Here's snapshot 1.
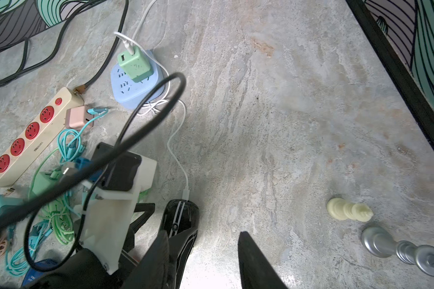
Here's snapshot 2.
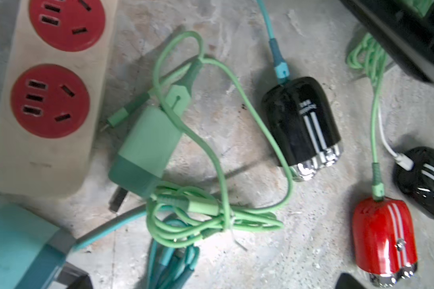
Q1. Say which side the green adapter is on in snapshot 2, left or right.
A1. Left.

